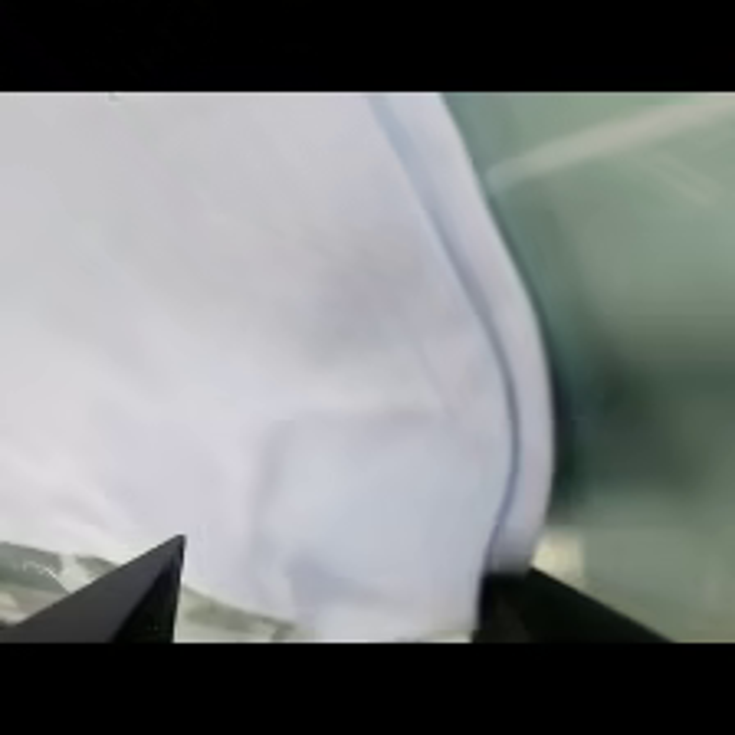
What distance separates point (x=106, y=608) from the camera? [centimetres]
I'd estimate 14.5 cm.
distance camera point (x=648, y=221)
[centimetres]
Its depth is about 11.1 cm.
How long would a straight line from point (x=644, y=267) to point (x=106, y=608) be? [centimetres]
Around 11.3 cm.
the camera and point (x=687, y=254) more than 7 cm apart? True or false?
true
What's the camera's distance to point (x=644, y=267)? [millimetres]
The camera is 116 mm from point (x=644, y=267).
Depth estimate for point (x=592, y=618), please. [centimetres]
The camera is 14.0 cm from point (x=592, y=618).
